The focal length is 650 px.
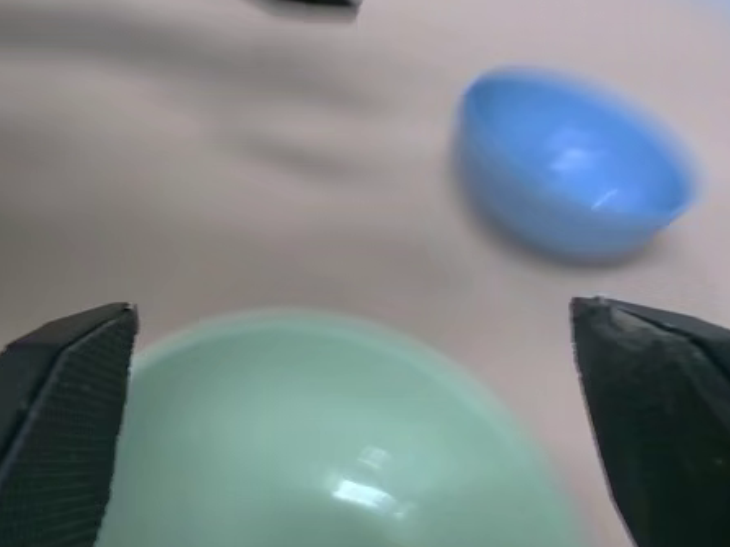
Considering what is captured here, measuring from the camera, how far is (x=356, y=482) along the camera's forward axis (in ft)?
0.707

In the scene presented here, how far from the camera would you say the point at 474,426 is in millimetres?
214

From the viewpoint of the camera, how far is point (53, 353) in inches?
2.81

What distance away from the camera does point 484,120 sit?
13.66 inches

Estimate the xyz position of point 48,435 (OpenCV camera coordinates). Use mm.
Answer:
(-33, 17, 65)

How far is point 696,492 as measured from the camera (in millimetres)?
74

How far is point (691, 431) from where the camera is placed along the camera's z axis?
0.245 feet

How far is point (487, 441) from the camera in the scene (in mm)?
212

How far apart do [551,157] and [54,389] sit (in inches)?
13.41

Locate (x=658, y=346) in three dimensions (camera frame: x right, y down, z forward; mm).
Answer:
(35, 9, 81)

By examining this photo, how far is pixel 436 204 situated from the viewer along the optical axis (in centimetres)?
34.4

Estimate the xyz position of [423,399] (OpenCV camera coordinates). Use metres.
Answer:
(0.019, 0.041, 0.218)

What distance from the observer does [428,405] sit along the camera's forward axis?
0.713ft
